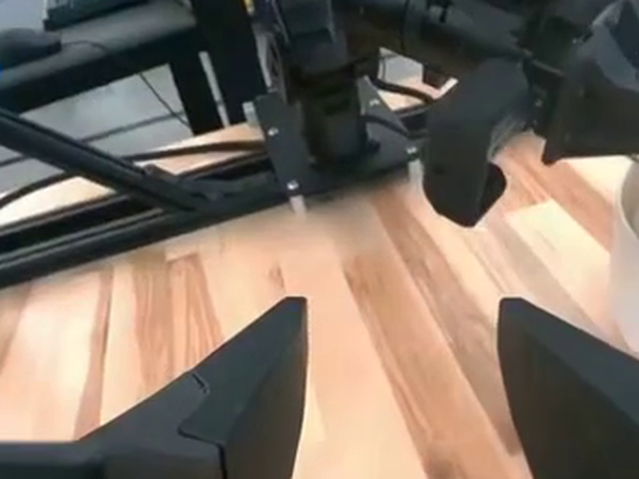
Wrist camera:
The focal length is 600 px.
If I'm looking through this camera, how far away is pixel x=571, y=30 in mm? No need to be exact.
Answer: 228 millimeters.
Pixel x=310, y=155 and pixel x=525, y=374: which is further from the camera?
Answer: Pixel x=310, y=155.
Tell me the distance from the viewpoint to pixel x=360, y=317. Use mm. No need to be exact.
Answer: 399 millimeters.
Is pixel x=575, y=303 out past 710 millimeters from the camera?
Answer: Nope.
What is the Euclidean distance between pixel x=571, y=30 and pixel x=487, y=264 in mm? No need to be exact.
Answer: 211 millimeters.
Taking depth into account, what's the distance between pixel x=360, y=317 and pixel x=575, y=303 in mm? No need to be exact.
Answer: 138 millimeters.
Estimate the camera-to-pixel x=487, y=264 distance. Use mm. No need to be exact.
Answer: 413 millimeters.
